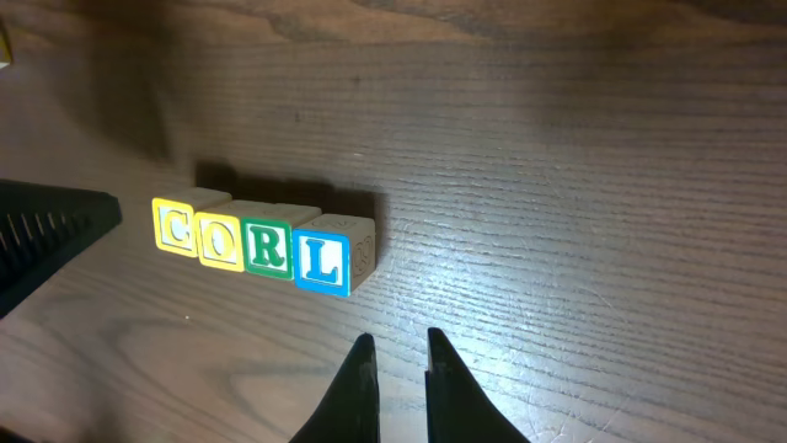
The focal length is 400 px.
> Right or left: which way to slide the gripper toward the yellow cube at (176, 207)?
left
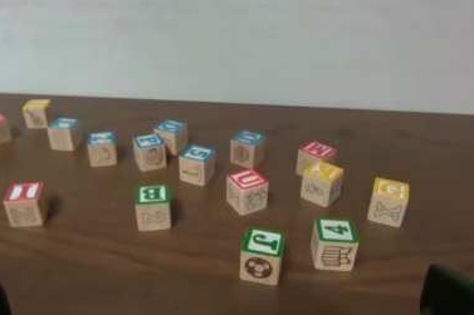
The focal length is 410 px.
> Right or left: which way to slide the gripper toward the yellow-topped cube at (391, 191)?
right
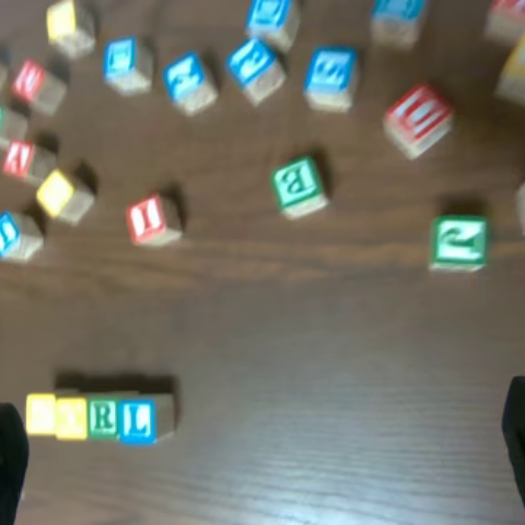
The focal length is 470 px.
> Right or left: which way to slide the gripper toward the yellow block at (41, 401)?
left
